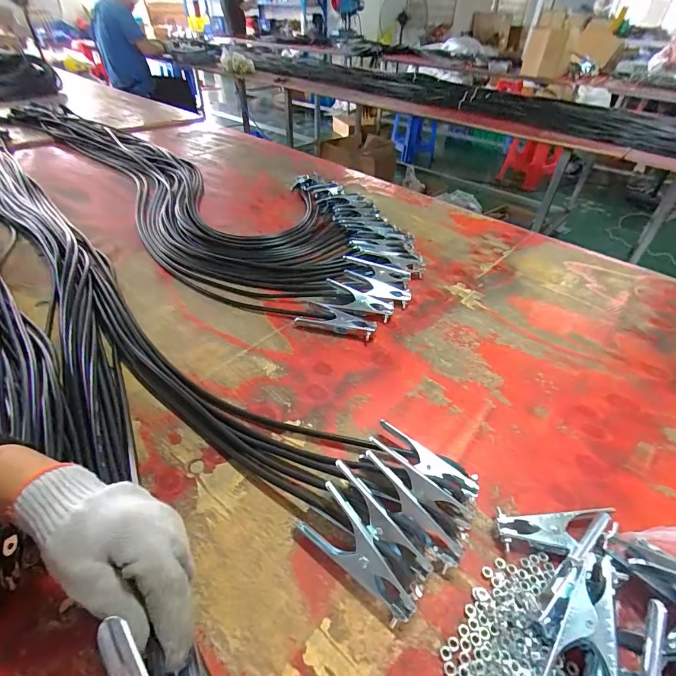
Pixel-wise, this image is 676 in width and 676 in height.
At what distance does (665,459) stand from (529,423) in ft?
0.549

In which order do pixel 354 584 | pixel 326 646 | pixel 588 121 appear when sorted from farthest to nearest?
pixel 588 121, pixel 354 584, pixel 326 646

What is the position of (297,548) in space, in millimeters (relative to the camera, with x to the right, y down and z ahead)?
(-42, 219, 383)

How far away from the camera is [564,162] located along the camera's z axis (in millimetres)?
2061

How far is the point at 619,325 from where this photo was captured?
702 mm

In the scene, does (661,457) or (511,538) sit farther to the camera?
(661,457)

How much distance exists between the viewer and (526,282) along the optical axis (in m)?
0.806

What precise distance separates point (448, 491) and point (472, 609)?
10.8cm

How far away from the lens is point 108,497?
267 millimetres

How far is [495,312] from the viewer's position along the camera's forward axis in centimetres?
71.5

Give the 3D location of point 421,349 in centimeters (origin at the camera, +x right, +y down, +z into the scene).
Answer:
(13.9, 2.1, 62.9)

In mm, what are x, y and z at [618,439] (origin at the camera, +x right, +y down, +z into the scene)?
(379, 138, 496)

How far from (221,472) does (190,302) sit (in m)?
0.367

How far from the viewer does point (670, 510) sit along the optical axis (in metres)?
0.426

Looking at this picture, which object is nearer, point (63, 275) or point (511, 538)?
point (511, 538)

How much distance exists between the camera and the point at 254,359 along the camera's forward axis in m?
0.598

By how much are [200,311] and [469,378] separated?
477 millimetres

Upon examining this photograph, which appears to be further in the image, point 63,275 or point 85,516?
point 63,275

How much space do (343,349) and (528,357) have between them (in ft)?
1.009

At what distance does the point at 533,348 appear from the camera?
63.8cm

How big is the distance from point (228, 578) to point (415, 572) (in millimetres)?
181

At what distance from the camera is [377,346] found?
633mm

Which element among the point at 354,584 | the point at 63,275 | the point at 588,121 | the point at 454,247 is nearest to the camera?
the point at 354,584
